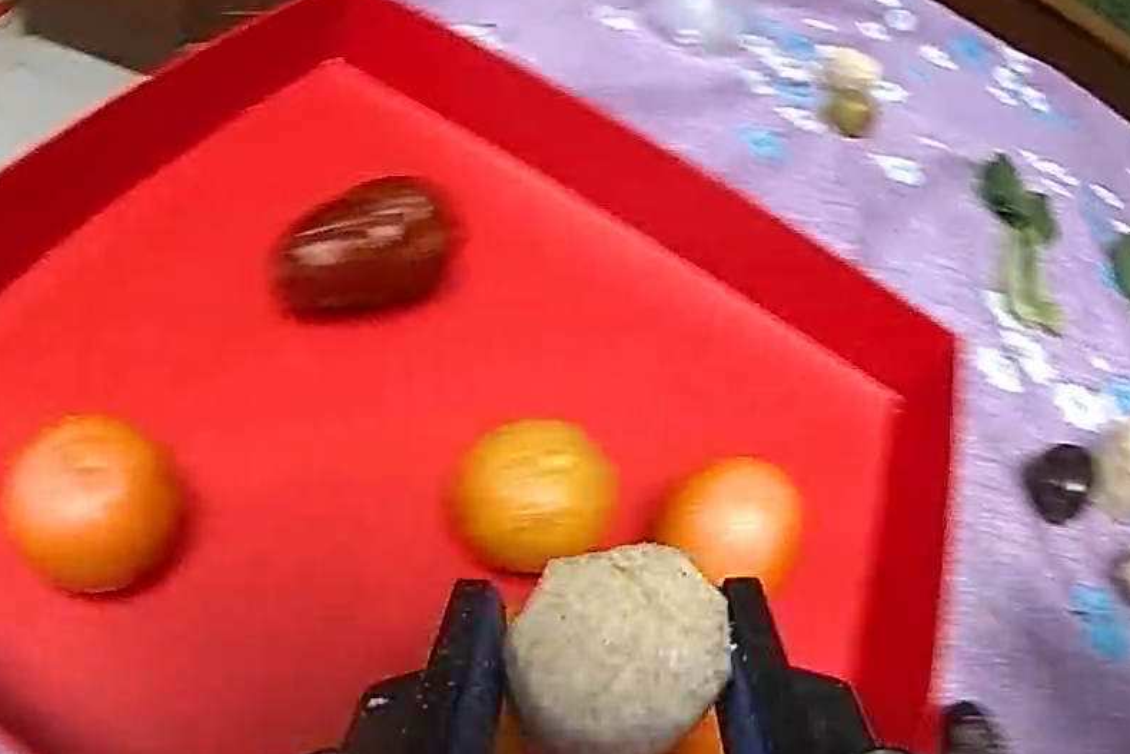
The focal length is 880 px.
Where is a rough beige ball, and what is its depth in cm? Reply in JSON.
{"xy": [620, 686], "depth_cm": 9.8}
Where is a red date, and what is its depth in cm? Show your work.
Pixel: (365, 266)
Edge pixels: (348, 191), (379, 313)
Size in pixels = √((379 - 348)² + (313 - 191)²) = 126 px
True size ≈ 3.1 cm
Depth = focal length · true size / size in pixels = 880 · 3.1 / 126 = 21.7 cm
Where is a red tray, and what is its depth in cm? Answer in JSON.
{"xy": [269, 399], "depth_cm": 19.1}
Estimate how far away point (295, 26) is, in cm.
24.6
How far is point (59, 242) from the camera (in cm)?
18.8
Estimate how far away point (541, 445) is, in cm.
18.0
